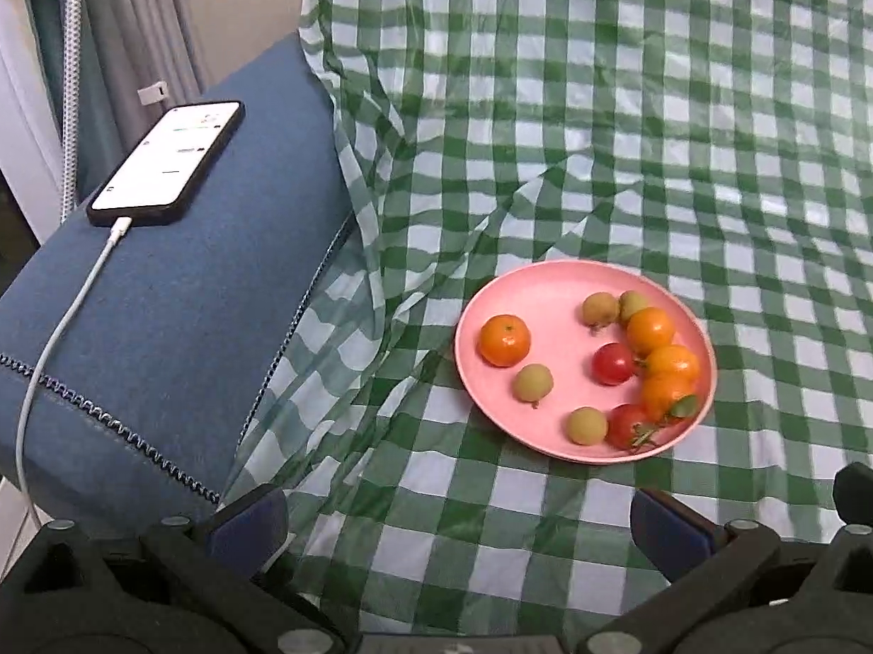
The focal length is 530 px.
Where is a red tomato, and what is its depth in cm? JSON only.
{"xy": [612, 364], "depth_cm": 36.9}
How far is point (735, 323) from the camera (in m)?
0.423
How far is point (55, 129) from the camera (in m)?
0.700
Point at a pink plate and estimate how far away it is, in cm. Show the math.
Location: (545, 294)
Edge pixels: (456, 333), (714, 390)
Size in the image = √((714 − 456)² + (390 − 333)²) = 264 px
True size ≈ 19.7 cm
Depth = focal length × true size ÷ size in the image = 530 × 19.7 ÷ 264 = 39.5 cm
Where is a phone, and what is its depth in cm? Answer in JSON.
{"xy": [159, 175], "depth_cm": 29.9}
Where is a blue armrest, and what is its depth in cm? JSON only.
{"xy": [175, 338], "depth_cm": 26.2}
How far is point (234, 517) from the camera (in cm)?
11.0
